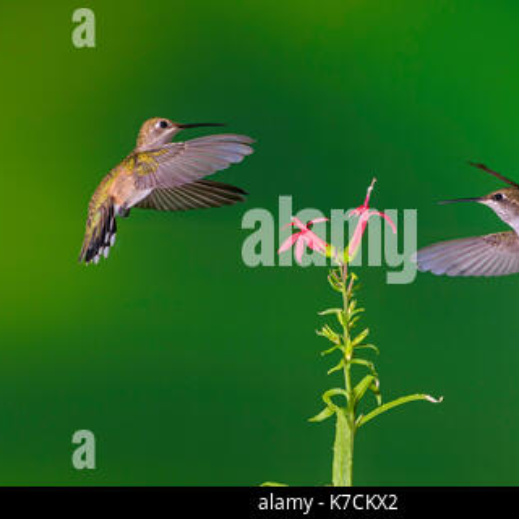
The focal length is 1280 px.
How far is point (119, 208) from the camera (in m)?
0.54
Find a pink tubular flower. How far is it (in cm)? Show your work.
Location: (364, 219)
Edges: (349, 258), (375, 179)
Apparent size = √((375 − 349)² + (258 − 179)²) = 83 px
Actual size ≈ 2.9 cm
Depth = focal length × actual size ÷ apparent size = 1280 × 2.9 ÷ 83 = 44.7 cm
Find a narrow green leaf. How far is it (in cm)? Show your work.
Location: (396, 404)
Edges: (357, 420), (441, 398)
Apparent size = √((441 − 357)² + (420 − 398)²) = 87 px
Actual size ≈ 2.9 cm
Depth = focal length × actual size ÷ apparent size = 1280 × 2.9 ÷ 87 = 42.7 cm
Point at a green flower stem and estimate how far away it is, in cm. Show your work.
Location: (349, 411)
Edges: (344, 485), (346, 263)
Apparent size = √((346 − 344)² + (485 − 263)²) = 222 px
Actual size ≈ 7.4 cm
Depth = focal length × actual size ÷ apparent size = 1280 × 7.4 ÷ 222 = 42.7 cm
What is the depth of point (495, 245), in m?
0.55
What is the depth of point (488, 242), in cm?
55.0
